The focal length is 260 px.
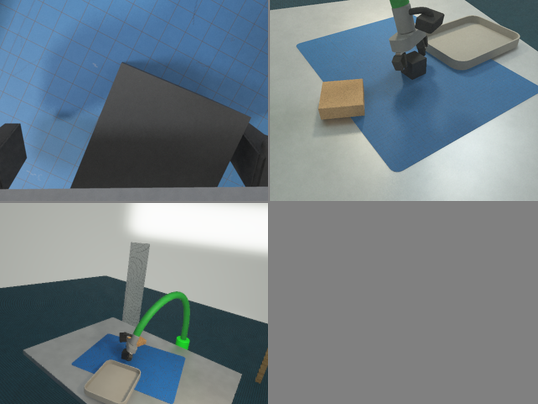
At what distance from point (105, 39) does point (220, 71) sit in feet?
0.183

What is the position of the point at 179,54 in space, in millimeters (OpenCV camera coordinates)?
(21, -21, 119)

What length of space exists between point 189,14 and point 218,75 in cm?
3.1

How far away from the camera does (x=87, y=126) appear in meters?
0.123

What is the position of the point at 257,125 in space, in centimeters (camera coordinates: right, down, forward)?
(6.0, 1.2, 12.6)

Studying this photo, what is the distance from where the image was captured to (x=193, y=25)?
11.7 centimetres

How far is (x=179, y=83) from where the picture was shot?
121 millimetres

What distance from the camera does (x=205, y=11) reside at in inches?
4.59

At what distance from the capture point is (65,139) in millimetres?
123

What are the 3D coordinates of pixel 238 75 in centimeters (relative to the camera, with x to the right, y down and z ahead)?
(4.9, -1.2, 12.2)

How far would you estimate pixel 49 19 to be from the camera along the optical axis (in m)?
0.115

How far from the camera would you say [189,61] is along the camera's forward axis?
120 millimetres

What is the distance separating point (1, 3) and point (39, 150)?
0.069 metres

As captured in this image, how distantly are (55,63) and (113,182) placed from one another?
0.064 m

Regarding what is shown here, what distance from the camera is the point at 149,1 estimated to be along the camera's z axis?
11.5cm

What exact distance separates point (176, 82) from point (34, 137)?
0.237 ft

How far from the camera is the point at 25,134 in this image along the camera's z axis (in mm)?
122

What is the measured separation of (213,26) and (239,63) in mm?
22
